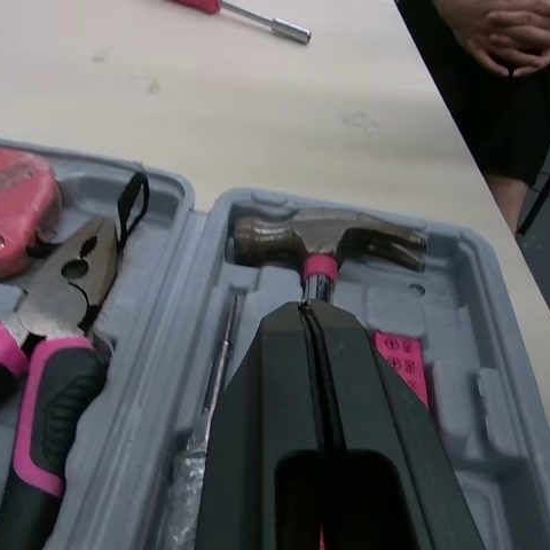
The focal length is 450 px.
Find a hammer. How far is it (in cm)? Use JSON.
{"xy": [313, 240], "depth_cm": 18.2}
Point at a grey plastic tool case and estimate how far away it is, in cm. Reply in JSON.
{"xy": [160, 315], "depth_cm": 15.3}
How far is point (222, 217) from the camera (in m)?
0.186
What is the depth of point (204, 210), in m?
0.219
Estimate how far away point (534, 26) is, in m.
0.671
